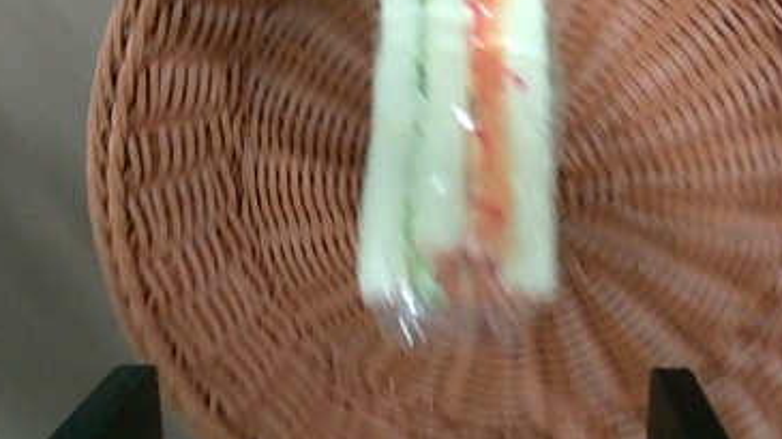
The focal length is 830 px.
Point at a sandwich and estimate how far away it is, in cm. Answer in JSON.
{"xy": [459, 93], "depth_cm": 23.3}
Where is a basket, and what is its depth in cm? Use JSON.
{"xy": [765, 146], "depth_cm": 30.4}
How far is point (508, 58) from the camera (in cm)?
23.7
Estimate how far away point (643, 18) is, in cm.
30.1
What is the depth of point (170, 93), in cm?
30.1
